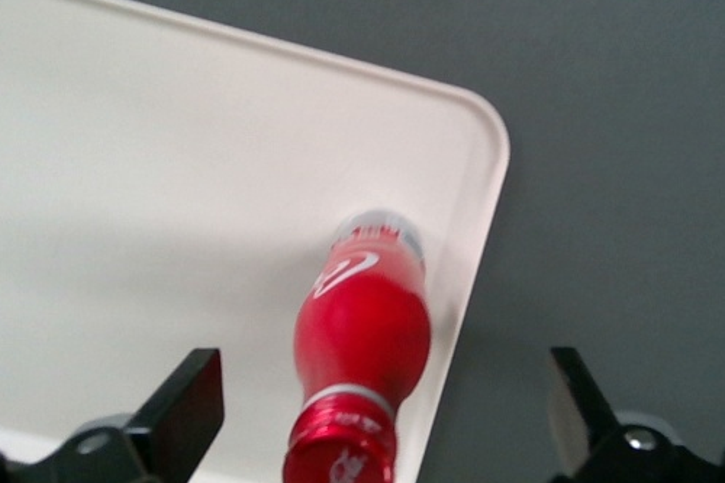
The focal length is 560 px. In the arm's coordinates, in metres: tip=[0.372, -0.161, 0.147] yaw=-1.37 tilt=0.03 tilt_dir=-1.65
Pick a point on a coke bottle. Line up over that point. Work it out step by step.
Coke bottle: pixel (367, 382)
Where the gripper would land: (378, 358)
Gap right in the image ≈ -0.003 m
Gap up in the image ≈ -0.003 m
Image right, in the arm's axes = (cos(yaw), sin(yaw)) = (cos(-1.37), sin(-1.37)) = (0.199, -0.980)
Image up, in the arm's axes = (-sin(yaw), cos(yaw)) = (0.980, 0.199)
Move = gap right · image right + gap up · image up = -0.003 · (0.199, -0.980) + (-0.003) · (0.980, 0.199) = (-0.004, 0.002) m
Goal = tip + move = (0.372, -0.161) + (-0.004, 0.002) = (0.368, -0.159) m
Length of the move = √((-0.004)² + 0.002²) = 0.004 m
Lined up already (within 0.02 m)? 0.004 < 0.02, so yes
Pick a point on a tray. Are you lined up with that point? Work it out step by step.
Tray: pixel (112, 234)
Where the gripper would land: (378, 358)
Gap right in the image ≈ -0.142 m
Gap up in the image ≈ 0.004 m
Image right, in the arm's axes = (cos(yaw), sin(yaw)) = (cos(-1.37), sin(-1.37)) = (0.199, -0.980)
Image up, in the arm's axes = (-sin(yaw), cos(yaw)) = (0.980, 0.199)
Move = gap right · image right + gap up · image up = -0.142 · (0.199, -0.980) + 0.004 · (0.980, 0.199) = (-0.024, 0.140) m
Goal = tip + move = (0.372, -0.161) + (-0.024, 0.140) = (0.348, -0.021) m
Length of the move = √((-0.024)² + 0.140²) = 0.142 m
Lined up (within 0.02 m)? 0.142 ≥ 0.02, so no
